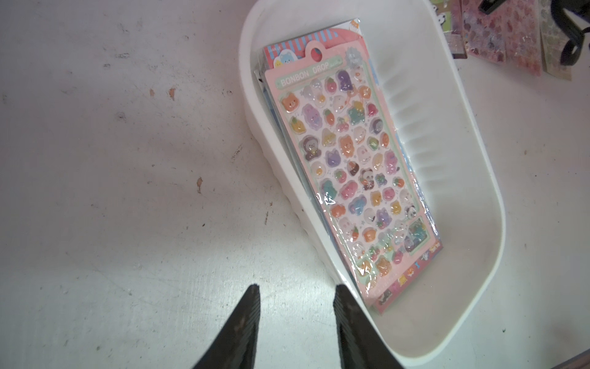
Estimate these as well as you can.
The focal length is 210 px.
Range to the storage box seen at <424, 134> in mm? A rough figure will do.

203

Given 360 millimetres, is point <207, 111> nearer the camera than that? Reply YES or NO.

YES

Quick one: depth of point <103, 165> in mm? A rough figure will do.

132

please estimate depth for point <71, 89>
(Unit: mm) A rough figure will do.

127

